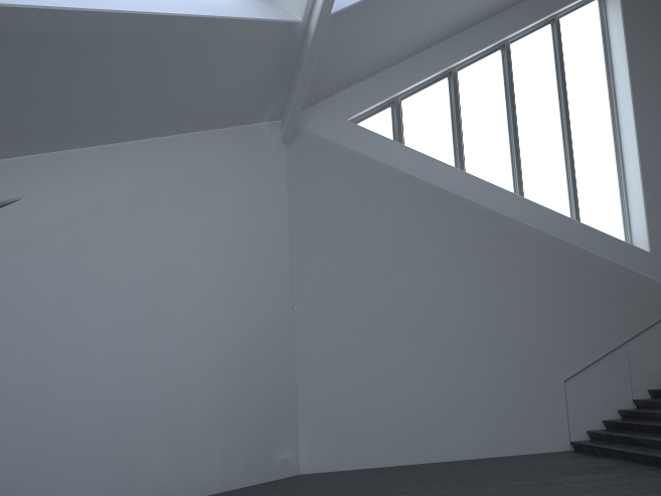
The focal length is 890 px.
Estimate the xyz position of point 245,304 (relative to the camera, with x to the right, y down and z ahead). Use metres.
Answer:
(-1.30, 0.87, 13.79)

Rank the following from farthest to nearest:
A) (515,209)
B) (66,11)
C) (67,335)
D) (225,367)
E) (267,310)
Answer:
(515,209) → (267,310) → (225,367) → (67,335) → (66,11)

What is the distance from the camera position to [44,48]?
30.9 ft

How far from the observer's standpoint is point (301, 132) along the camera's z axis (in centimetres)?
1566

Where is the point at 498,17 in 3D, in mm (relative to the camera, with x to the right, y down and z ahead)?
(3328, -4564, 17552)

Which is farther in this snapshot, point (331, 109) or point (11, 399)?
point (331, 109)

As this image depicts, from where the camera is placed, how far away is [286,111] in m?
15.1

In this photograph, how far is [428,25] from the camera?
16260 millimetres

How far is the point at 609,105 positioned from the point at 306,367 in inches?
354

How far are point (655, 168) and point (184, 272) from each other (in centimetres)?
1068

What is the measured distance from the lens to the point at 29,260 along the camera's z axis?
9.91 metres

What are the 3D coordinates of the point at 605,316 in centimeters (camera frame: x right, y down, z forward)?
(531, 132, 1728)

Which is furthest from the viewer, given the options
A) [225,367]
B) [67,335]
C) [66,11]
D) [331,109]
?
[331,109]

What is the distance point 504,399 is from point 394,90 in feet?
19.7

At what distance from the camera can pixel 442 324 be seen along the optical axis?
631 inches

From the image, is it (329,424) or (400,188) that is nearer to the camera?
(329,424)

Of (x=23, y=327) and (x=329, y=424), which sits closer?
(x=23, y=327)

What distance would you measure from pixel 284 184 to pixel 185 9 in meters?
4.61

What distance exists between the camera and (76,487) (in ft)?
33.4

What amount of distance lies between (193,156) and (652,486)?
298 inches

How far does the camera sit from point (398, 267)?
15.9 meters

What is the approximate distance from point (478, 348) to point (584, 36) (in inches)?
294

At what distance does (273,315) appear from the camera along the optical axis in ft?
47.5
